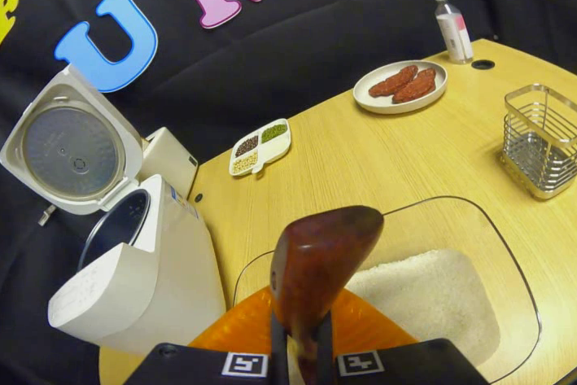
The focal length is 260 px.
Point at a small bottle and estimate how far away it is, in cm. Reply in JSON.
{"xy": [448, 15], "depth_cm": 39.6}
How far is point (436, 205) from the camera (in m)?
0.279
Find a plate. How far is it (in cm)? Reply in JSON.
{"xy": [375, 103], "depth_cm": 49.7}
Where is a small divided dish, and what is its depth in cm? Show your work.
Position in the image: (263, 146)
Edges: (228, 170), (289, 127)
Size in the image = √((289 - 228)² + (170 - 127)²) = 75 px
Physical size ≈ 17.3 cm
Depth = focal length × physical size / size in the image = 260 × 17.3 / 75 = 60.0 cm
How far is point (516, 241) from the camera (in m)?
0.189
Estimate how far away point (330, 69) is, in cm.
67.0
